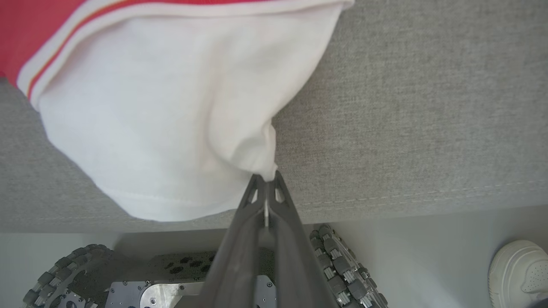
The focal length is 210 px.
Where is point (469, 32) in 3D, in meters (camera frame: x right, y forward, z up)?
(0.081, 0.082, 0.050)

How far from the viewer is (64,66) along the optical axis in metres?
0.089

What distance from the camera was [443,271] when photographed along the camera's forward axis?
40.8 cm

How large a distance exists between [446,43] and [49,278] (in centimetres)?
56.5

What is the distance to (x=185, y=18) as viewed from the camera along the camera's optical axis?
0.082 m

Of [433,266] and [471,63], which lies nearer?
[471,63]

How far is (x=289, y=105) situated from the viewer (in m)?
0.095

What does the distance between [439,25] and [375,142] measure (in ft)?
0.177

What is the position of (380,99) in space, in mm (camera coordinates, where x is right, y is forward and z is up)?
(48, 93, 24)

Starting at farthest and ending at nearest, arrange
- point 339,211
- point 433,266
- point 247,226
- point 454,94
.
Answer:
point 433,266 → point 339,211 → point 454,94 → point 247,226

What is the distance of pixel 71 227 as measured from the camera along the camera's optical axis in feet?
0.488

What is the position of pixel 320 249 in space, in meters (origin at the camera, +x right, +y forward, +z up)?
(0.071, 0.310, -0.143)

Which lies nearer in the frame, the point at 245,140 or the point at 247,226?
the point at 247,226

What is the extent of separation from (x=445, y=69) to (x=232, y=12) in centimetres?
9.1

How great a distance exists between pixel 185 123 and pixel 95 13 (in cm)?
5.5

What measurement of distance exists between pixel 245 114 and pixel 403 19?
2.97 inches

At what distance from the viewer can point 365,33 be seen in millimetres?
85

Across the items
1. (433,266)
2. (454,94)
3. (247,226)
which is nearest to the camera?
(247,226)

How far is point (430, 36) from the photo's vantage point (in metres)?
0.084

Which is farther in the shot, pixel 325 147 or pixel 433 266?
pixel 433 266

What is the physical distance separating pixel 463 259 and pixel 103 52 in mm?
606

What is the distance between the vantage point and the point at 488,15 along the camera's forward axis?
0.263 ft

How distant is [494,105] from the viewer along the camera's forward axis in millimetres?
92
